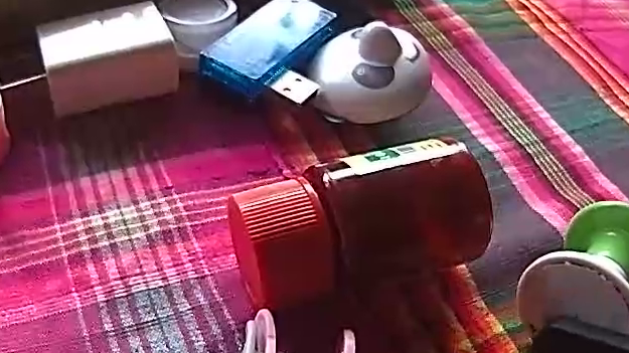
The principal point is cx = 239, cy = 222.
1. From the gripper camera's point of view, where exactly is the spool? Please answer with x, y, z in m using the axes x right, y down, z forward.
[0.089, 0.005, 0.128]
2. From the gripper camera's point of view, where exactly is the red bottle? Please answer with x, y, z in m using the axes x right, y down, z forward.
[0.028, -0.003, 0.129]
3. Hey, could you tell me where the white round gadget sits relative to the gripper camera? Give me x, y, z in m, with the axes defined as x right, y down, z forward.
[0.038, -0.048, 0.178]
